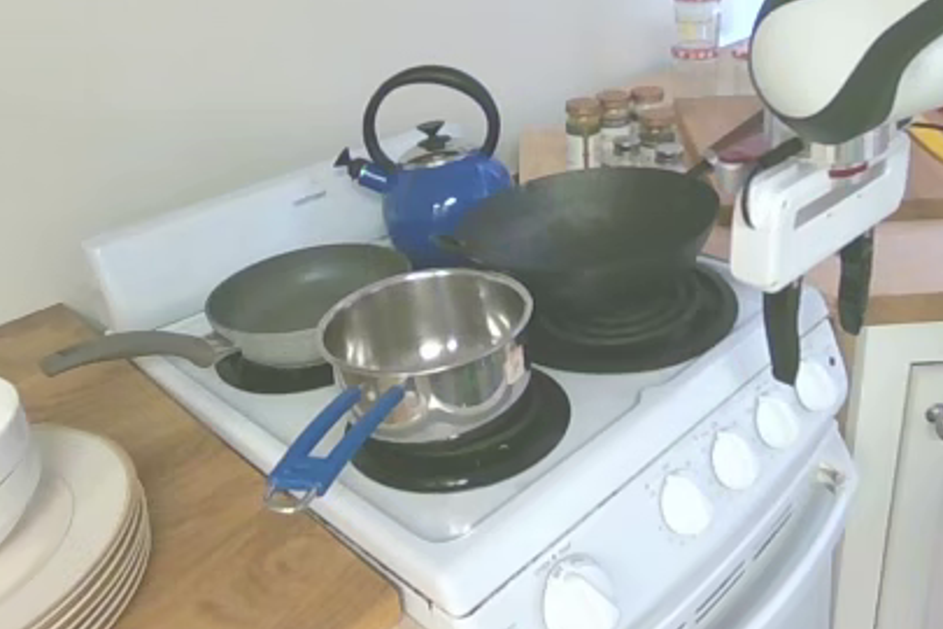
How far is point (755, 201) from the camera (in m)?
0.610
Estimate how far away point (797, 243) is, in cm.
63.1
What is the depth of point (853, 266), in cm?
72.5
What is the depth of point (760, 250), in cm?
61.4
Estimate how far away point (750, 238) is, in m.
0.617
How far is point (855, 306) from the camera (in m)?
0.734
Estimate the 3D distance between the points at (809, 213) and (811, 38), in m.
0.186
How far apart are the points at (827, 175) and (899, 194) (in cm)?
12.2
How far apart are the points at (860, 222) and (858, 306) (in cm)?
8.3
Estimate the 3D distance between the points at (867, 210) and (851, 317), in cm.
10.0
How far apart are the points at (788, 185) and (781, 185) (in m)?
0.005
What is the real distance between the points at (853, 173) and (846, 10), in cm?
20.0
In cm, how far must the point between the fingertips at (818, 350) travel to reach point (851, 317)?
4.2
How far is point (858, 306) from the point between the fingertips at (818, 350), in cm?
4.9
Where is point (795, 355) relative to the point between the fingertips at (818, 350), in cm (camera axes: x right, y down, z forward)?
-3.3, -0.4, -4.7
